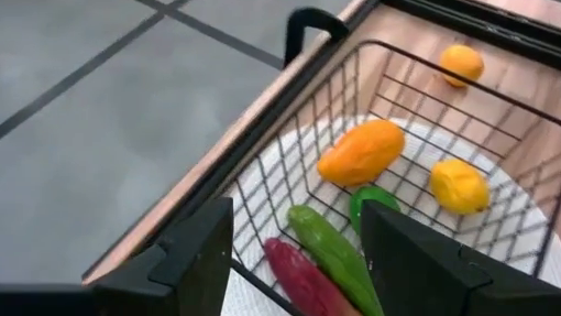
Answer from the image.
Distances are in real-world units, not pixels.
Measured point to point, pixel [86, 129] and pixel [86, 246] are 21.2 inches apart.
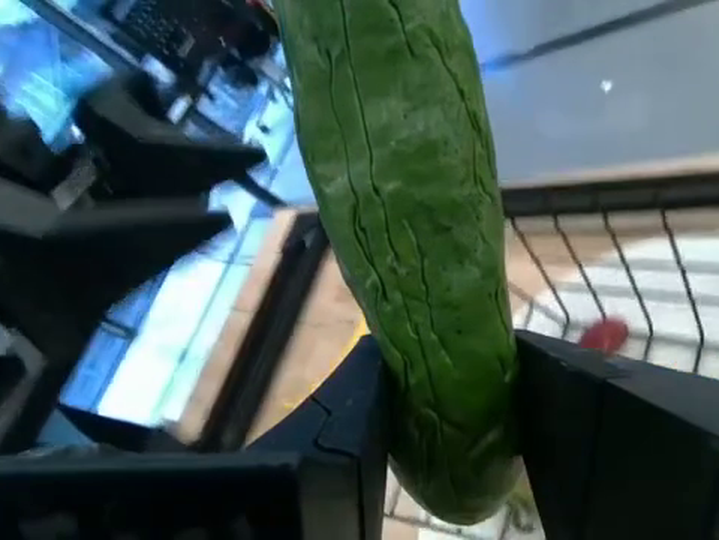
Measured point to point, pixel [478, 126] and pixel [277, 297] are 21.8 inches apart.
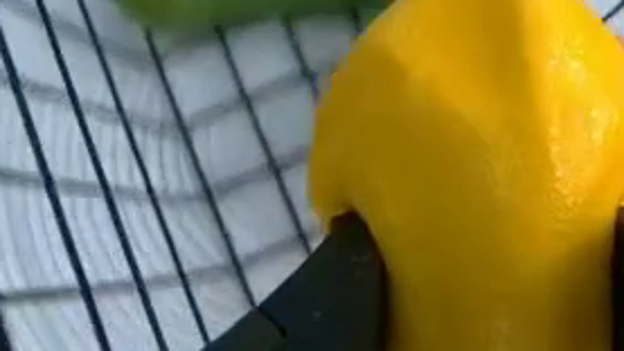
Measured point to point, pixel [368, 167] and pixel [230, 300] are 7.4 inches apart.
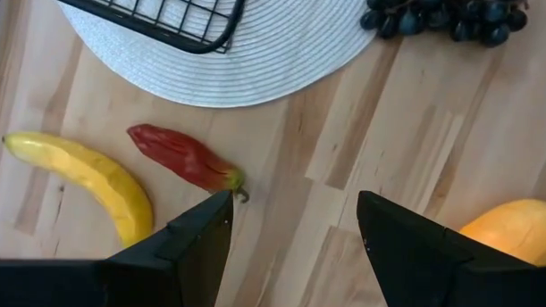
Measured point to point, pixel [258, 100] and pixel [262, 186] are 3.6 inches apart.
